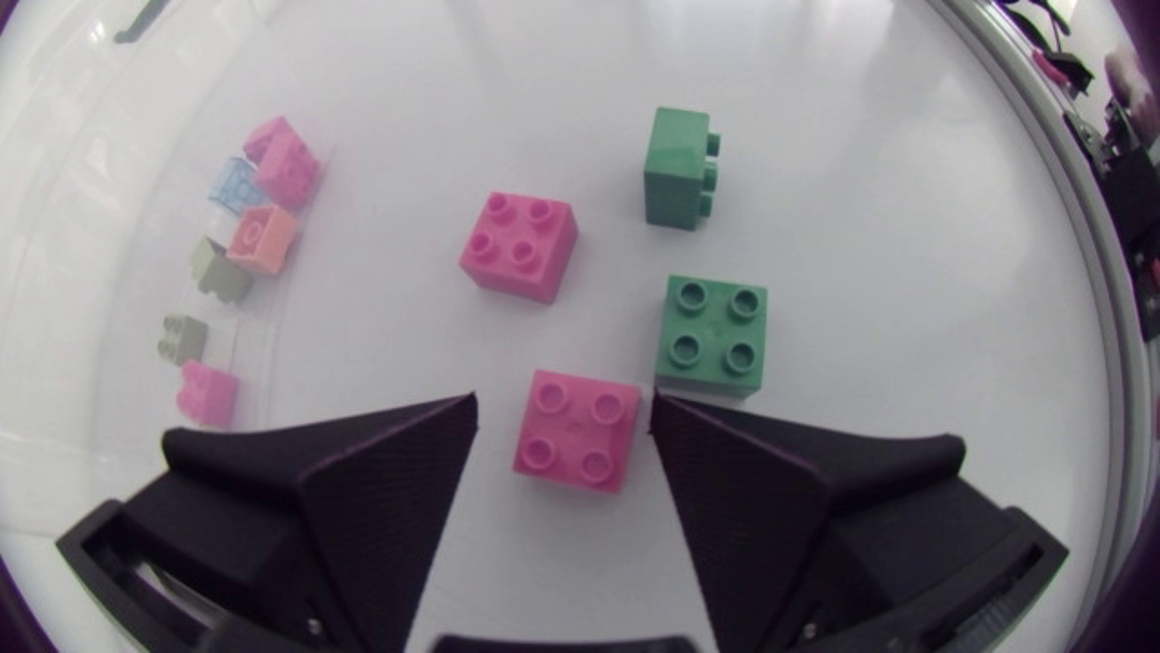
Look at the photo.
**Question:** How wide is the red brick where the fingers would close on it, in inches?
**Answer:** 1.2 inches

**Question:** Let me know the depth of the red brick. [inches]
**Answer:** 4.3 inches

